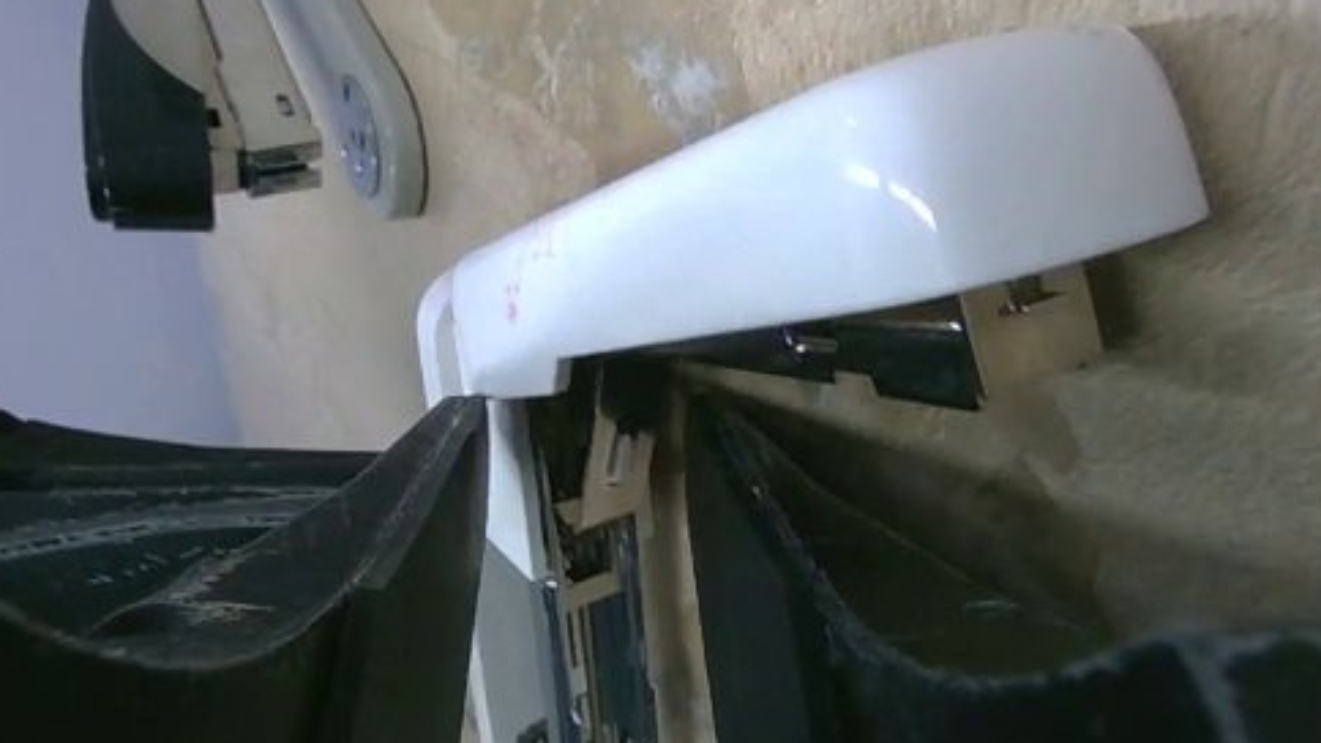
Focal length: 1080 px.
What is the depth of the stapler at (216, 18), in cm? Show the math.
Actual size ~ 6.0 cm
Edge pixels: (85, 26), (363, 11)
Size in pixels = sqrt((363 - 85)**2 + (26 - 11)**2) = 278 px
Distance = focal length * actual size / size in pixels = 1080 * 6.0 / 278 = 23.3 cm
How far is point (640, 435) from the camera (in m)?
0.156
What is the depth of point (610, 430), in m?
0.153
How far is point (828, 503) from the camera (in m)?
0.102
